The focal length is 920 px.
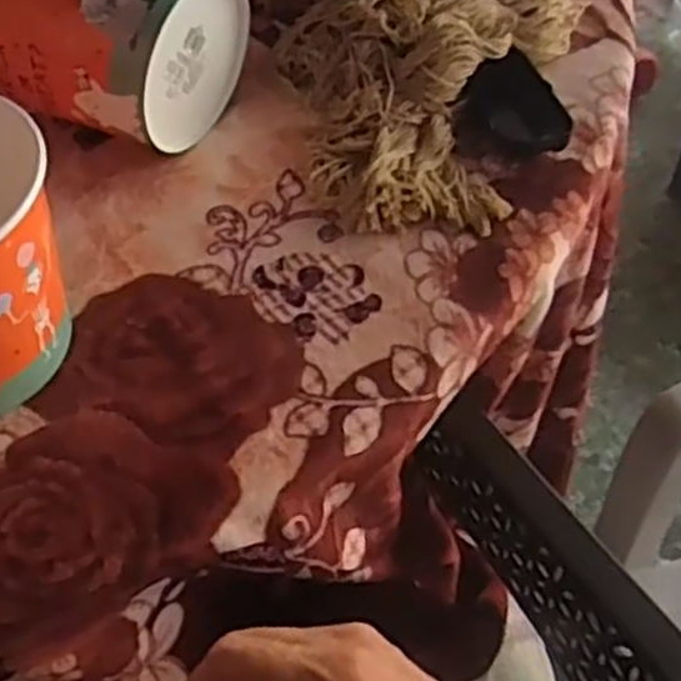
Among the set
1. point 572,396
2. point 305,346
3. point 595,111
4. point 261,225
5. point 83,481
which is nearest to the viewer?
point 83,481

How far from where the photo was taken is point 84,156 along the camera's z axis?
67.4 cm

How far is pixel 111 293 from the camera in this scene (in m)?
0.591

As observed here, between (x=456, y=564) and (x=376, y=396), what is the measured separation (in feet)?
0.683

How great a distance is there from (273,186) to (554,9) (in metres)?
0.270

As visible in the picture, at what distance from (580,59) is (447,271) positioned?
245mm

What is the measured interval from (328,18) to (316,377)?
32.0 cm

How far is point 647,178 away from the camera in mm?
1775

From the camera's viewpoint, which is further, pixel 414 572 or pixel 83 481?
pixel 414 572

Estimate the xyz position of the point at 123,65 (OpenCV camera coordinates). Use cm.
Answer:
(-14.1, -17.8, 58.0)

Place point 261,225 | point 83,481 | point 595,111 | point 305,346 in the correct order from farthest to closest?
point 595,111, point 261,225, point 305,346, point 83,481

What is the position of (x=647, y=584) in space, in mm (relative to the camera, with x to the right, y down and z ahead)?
(262, 209, 816)

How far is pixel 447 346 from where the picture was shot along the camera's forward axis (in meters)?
0.556

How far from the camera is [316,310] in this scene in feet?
1.884

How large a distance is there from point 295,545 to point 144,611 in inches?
4.17

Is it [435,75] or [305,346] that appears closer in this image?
[305,346]

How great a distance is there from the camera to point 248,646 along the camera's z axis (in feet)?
1.013

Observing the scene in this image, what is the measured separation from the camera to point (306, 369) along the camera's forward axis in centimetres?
54.6

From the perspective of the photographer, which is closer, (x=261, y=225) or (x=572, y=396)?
(x=261, y=225)

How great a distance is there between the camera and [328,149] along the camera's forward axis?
65.4 centimetres

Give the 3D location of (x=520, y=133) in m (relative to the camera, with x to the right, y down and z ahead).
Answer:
(0.125, -0.146, 0.654)

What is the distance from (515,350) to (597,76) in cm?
22.2

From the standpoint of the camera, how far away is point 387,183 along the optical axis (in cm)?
61.1
